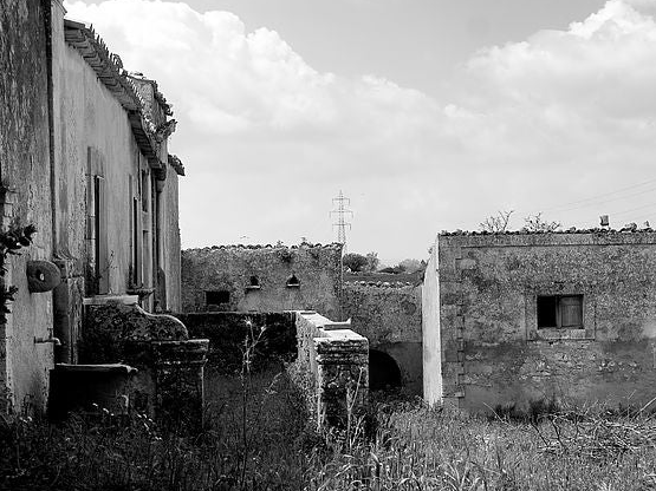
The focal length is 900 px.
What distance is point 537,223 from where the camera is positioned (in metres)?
19.7

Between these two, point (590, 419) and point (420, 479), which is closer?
point (420, 479)

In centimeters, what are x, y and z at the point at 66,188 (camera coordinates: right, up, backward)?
(-317, 69, -1086)

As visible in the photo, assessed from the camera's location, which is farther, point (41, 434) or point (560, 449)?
point (560, 449)

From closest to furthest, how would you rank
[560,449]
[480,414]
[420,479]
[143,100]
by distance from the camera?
[420,479] → [560,449] → [480,414] → [143,100]

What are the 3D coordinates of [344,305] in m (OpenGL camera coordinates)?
(0.42, -1.53, -22.92)

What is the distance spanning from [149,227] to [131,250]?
7.62 ft

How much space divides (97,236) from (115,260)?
1.22 m

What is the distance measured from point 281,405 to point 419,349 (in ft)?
34.2

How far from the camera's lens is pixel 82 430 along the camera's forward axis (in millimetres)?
7846

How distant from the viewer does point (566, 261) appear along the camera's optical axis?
53.7 feet

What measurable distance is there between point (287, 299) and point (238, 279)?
1.73 meters

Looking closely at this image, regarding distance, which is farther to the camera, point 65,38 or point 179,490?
point 65,38

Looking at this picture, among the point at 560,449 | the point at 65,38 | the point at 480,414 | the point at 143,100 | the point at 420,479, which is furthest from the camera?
the point at 143,100

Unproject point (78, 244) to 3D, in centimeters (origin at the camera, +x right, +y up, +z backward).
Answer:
(-330, 1, -1180)

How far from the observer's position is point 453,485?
5962 mm

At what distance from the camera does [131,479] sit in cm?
609

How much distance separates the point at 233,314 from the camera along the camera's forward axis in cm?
1627

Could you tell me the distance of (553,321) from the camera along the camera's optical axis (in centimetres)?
1641

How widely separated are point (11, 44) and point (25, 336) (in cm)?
286

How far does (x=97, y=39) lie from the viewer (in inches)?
508

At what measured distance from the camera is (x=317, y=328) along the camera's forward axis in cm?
1180

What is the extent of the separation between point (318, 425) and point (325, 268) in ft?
51.1
